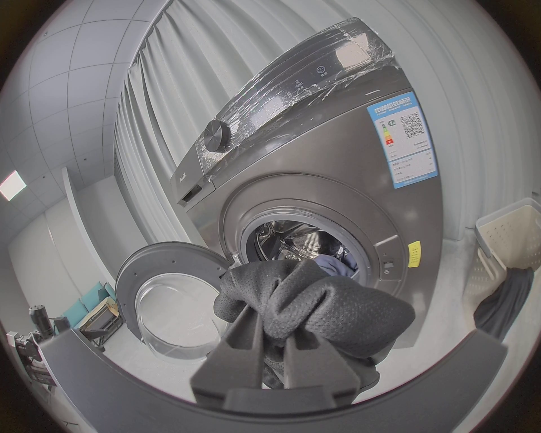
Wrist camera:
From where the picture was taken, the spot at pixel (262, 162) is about 0.23 metres away.
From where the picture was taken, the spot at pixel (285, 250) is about 0.69 metres away.
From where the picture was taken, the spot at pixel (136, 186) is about 1.44 metres away.
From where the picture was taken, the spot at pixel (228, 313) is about 0.09 metres away.
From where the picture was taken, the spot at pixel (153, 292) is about 0.31 metres away.
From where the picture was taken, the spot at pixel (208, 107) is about 0.74 metres away.
